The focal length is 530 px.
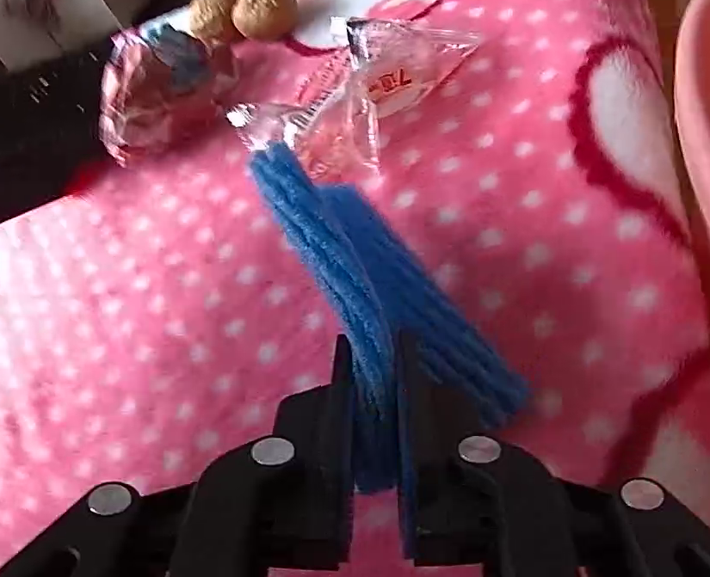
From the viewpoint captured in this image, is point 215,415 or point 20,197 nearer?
point 20,197

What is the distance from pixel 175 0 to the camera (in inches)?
69.95

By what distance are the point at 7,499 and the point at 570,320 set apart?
0.731 feet

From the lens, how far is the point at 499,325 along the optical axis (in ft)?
0.46

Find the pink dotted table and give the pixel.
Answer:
[163,298]

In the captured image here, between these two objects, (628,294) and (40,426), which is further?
(40,426)

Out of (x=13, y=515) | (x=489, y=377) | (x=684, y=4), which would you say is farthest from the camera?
(x=684, y=4)

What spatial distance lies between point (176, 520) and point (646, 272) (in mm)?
119

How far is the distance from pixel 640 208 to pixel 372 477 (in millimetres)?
99

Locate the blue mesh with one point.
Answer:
[361,264]

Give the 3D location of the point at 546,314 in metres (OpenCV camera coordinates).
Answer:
(0.051, 0.008, 0.135)

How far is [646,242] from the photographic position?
0.12 m

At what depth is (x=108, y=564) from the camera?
0.06 meters

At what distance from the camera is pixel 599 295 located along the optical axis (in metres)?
0.13

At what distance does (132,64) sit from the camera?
0.24m

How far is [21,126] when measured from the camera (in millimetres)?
247

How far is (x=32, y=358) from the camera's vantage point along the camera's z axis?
0.22 metres

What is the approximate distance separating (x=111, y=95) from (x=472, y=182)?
0.626 ft

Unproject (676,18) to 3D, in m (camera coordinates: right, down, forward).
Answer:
(0.633, -0.507, 0.799)
